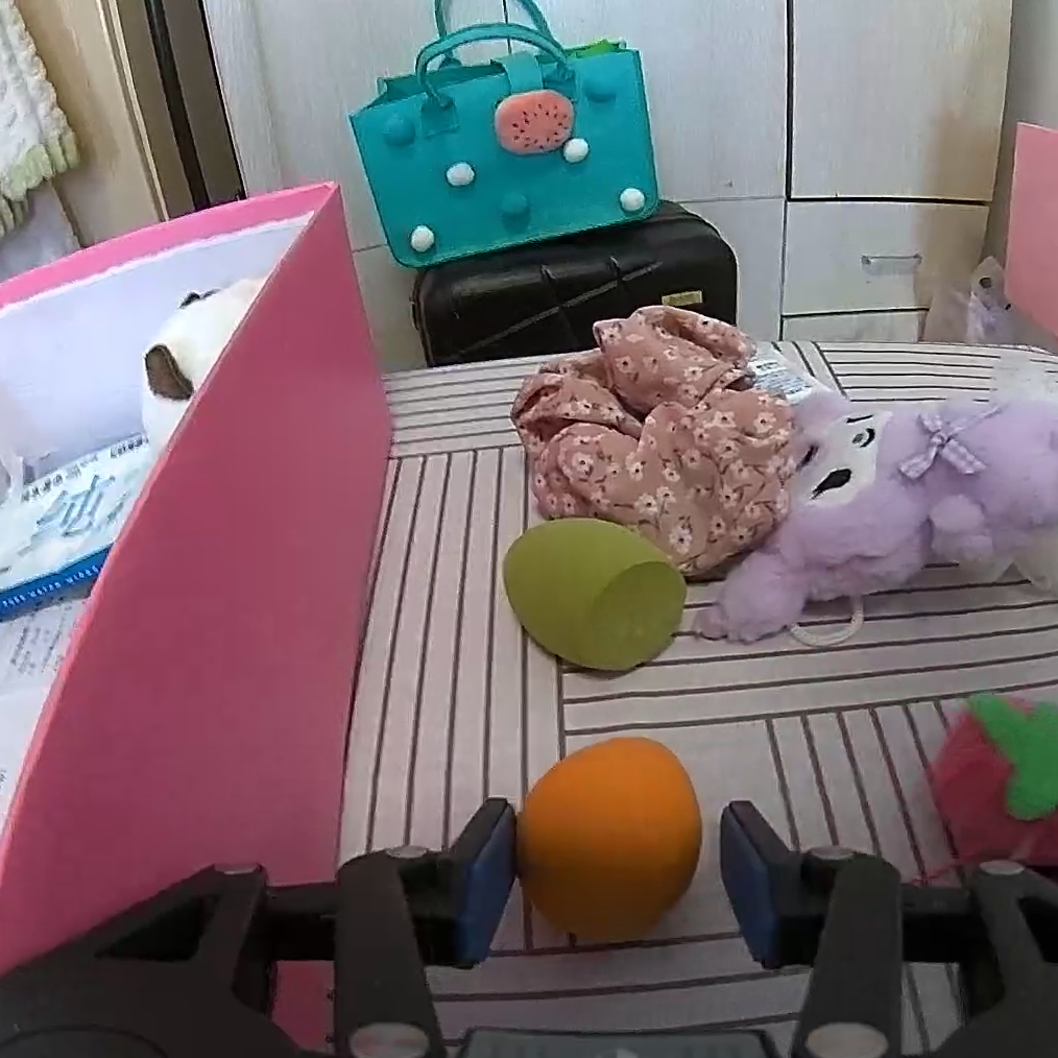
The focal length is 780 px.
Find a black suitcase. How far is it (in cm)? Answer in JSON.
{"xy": [577, 290], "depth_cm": 75.6}
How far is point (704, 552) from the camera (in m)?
0.226
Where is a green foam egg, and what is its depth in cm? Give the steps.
Location: (593, 594)
Edge pixels: (502, 577), (682, 613)
Size in the image = √((682 − 502)² + (613 − 577)²) = 184 px
Actual size ≈ 5.1 cm
Distance = focal length × actual size / size in the image = 780 × 5.1 / 184 = 21.6 cm
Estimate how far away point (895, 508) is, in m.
0.199
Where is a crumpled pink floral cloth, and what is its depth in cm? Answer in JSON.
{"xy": [662, 442], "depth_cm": 22.6}
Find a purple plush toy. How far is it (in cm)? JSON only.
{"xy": [931, 496], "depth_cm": 19.5}
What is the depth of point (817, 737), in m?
0.202
